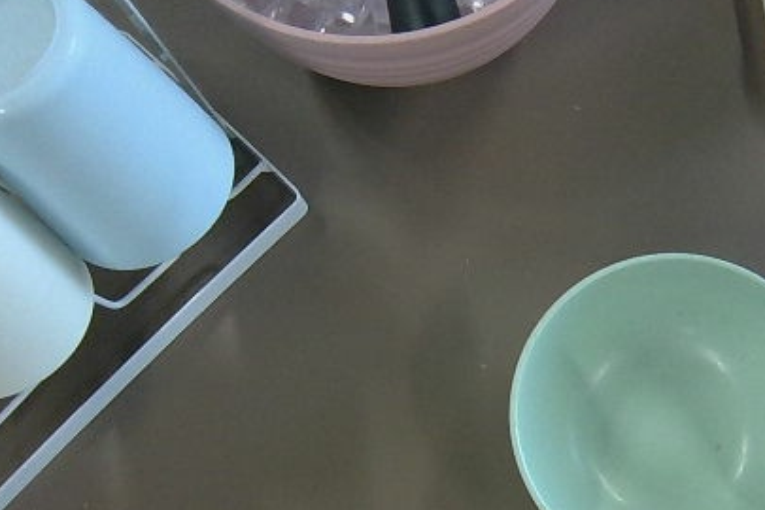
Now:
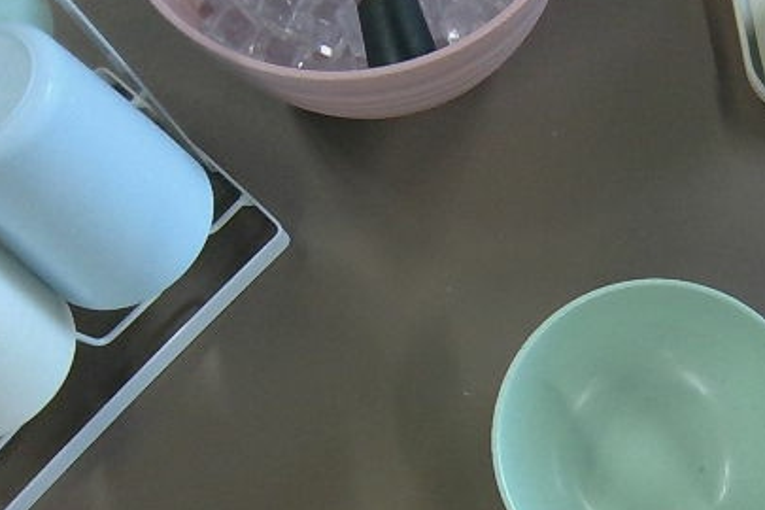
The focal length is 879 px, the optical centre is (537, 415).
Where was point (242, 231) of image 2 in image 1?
[261, 197]
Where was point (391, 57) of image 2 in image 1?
[415, 23]
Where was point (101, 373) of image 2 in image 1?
[116, 336]
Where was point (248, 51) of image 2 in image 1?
[270, 15]
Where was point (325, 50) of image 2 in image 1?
[348, 16]
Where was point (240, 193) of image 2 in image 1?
[259, 160]
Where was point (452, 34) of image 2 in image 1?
[476, 3]
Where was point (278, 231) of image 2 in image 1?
[296, 198]
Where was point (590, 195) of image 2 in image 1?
[611, 169]
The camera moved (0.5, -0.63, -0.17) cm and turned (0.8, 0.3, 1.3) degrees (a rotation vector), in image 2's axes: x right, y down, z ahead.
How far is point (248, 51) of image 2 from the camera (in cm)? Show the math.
Match in image 1: (270, 15)
Lens distortion: small
Corrected for the turn = (270, 15) rotated by (-0.8, -0.3, -1.3) degrees = (258, 35)
Shift in y = 35 - 51 = -16 px
Pixels from centre = 35 - 415 = -380 px
Depth = (focal length * move down - pixels from centre * move ahead) / shift = (879 * (-0.63) - (-380) * (-0.17)) / (-16) = (-553.77 - 64.6) / (-16) = -618.37 / (-16) = 38.6 cm
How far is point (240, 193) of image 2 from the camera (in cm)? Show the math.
Match in image 1: (259, 160)
Lens distortion: small
Corrected for the turn = (259, 160) rotated by (-0.8, -0.3, -1.3) degrees = (249, 179)
Shift in y = 179 - 193 = -14 px
Pixels from centre = 179 - 415 = -236 px
Depth = (focal length * move down - pixels from centre * move ahead) / shift = (879 * (-0.63) - (-236) * (-0.17)) / (-14) = (-553.77 - 40.12) / (-14) = -593.89 / (-14) = 42.4 cm
